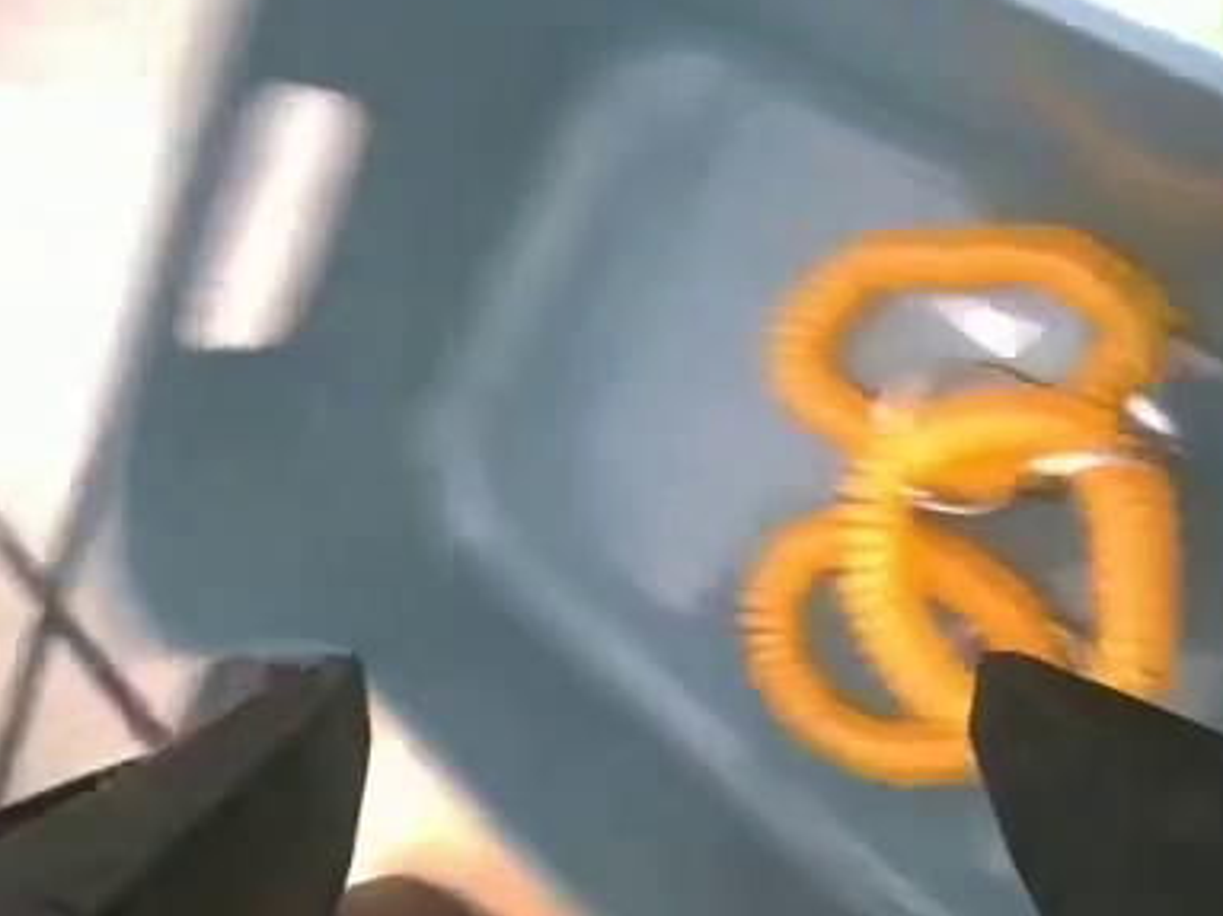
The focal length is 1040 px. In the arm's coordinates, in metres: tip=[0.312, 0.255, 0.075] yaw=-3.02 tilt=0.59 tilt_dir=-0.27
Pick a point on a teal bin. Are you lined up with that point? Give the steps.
Teal bin: at (467, 486)
Going straight down, the gripper lands at: (844, 581)
Gap right in the picture ≈ -0.084 m
Gap up in the picture ≈ 0.009 m
Picture right, in the arm's axes = (cos(yaw), sin(yaw)) = (cos(-3.02), sin(-3.02)) = (-0.993, -0.121)
Picture up, in the arm's axes = (-sin(yaw), cos(yaw)) = (0.121, -0.993)
Move = gap right × picture right + gap up × picture up = -0.084 × (-0.993, -0.121) + 0.009 × (0.121, -0.993) = (0.085, 0.001) m
Target = tip + move = (0.312, 0.255) + (0.085, 0.001) = (0.397, 0.256) m
Distance to move = √(0.085² + 0.001²) = 0.085 m
Lined up (within 0.02 m)? 0.085 ≥ 0.02, so no
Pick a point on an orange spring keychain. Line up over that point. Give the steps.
Orange spring keychain: at (962, 448)
Going straight down, the gripper lands at: (844, 581)
Gap right in the picture ≈ 0.017 m
Gap up in the picture ≈ 0.022 m
Picture right, in the arm's axes = (cos(yaw), sin(yaw)) = (cos(-3.02), sin(-3.02)) = (-0.993, -0.121)
Picture up, in the arm's axes = (-sin(yaw), cos(yaw)) = (0.121, -0.993)
Move = gap right × picture right + gap up × picture up = 0.017 × (-0.993, -0.121) + 0.022 × (0.121, -0.993) = (-0.014, -0.024) m
Target = tip + move = (0.312, 0.255) + (-0.014, -0.024) = (0.298, 0.231) m
Distance to move = √((-0.014)² + (-0.024)²) = 0.028 m
Lined up before moving (within 0.02 m)? 0.028 ≥ 0.02, so no
